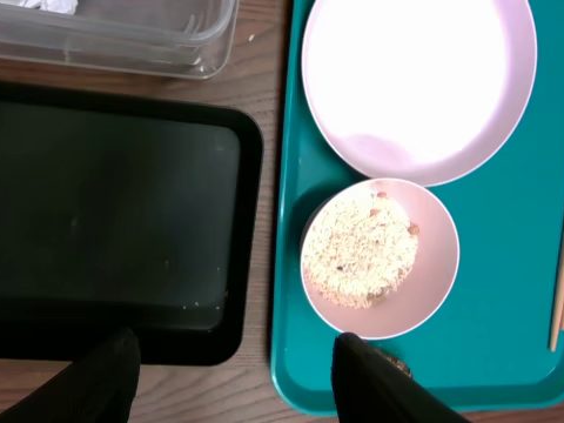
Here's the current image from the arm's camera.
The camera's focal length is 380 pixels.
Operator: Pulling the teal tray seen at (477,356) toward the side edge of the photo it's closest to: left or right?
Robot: right
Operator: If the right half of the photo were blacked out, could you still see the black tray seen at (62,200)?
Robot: yes
